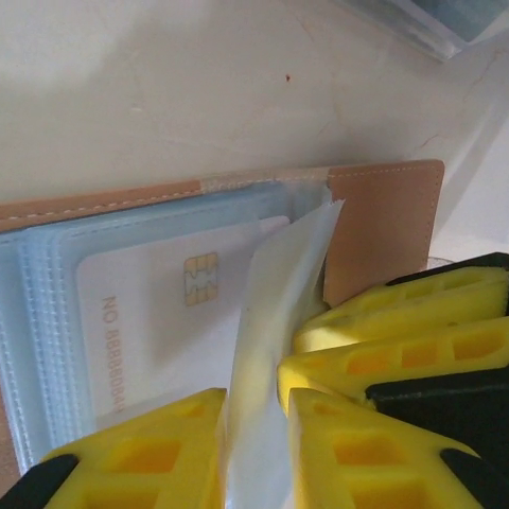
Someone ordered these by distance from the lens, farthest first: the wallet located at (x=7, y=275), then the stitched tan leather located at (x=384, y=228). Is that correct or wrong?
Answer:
Wrong
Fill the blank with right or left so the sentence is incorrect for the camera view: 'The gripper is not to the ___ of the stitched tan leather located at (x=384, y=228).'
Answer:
Left
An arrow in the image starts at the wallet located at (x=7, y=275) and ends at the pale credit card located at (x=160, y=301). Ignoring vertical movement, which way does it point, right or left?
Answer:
Right
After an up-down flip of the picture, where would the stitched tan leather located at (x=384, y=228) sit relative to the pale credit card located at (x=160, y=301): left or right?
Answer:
Right
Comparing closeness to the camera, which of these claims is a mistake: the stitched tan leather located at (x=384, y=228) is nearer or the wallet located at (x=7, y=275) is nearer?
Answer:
The stitched tan leather is nearer
